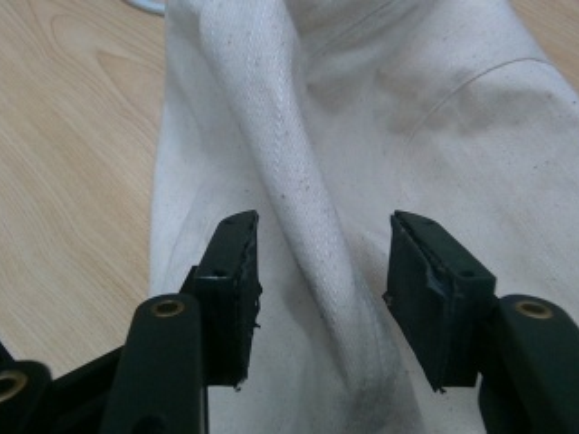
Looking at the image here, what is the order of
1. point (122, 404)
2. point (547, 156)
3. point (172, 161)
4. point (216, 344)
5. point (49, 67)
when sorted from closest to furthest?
point (122, 404), point (216, 344), point (547, 156), point (172, 161), point (49, 67)

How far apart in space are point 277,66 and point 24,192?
0.166 meters

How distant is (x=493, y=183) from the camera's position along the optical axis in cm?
16.8

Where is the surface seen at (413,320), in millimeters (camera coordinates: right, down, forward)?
(28, 23, 87)

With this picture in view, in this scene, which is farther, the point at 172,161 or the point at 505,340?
the point at 172,161

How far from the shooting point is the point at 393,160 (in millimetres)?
183

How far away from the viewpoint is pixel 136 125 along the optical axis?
0.679ft

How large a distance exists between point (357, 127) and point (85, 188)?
136mm

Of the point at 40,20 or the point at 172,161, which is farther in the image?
the point at 40,20

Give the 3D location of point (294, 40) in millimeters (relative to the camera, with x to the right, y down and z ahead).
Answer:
(1, -40, 89)

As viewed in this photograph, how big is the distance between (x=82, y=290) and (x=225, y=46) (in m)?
0.137

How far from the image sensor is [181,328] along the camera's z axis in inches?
2.52

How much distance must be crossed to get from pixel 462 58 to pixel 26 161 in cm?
21.4

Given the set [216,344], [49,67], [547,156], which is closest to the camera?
[216,344]

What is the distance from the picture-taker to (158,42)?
0.225 m

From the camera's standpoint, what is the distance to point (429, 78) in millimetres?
167

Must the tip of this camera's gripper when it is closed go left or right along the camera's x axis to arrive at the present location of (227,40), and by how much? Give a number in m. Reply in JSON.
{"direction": "left", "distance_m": 0.024}

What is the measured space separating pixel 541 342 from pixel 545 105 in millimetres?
131

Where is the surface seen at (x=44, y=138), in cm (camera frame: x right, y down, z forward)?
(-12.9, -4.1, 20.6)

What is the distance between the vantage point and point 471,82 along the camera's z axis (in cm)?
16.2

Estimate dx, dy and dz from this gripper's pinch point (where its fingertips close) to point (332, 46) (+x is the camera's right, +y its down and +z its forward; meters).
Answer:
(0.004, -0.061, 0.012)

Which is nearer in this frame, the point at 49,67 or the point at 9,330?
the point at 9,330

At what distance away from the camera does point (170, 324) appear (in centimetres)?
6.5

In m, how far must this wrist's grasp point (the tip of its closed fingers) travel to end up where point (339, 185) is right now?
0.063

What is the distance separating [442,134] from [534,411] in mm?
144

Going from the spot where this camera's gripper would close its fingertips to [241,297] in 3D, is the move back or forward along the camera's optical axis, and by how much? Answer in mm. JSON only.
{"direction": "back", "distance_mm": 35}

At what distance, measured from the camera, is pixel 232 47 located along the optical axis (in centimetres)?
9.5
